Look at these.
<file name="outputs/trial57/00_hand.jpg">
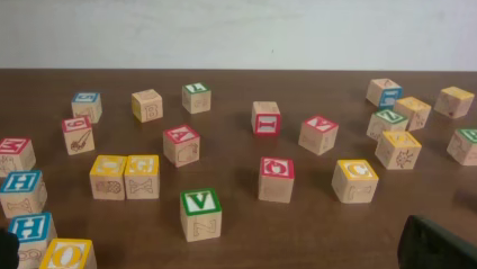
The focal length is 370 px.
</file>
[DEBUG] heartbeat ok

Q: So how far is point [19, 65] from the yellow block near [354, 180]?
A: 0.560 m
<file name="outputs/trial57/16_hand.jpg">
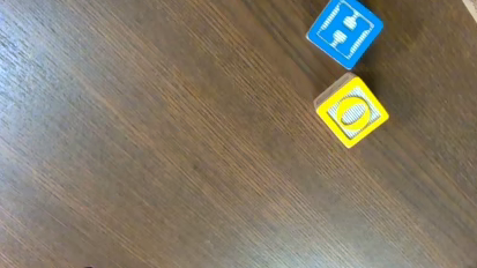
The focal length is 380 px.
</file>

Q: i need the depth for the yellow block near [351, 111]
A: 0.204 m
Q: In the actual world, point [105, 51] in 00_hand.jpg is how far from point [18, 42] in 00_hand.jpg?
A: 0.144 m
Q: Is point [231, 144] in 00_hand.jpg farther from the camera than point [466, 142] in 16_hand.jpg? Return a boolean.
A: true
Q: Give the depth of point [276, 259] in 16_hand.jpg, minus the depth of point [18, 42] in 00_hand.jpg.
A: -0.296 m
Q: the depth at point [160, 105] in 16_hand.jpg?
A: 0.253 m
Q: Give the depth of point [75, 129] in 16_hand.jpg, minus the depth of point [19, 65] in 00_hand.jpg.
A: -0.321 m
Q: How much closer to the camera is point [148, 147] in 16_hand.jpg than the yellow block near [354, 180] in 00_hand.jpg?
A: 0.094 m
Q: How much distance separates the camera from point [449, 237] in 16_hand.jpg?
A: 0.244 m
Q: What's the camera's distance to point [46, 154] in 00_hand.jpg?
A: 0.391 m
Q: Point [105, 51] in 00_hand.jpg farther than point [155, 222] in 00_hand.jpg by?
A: 0.268 m
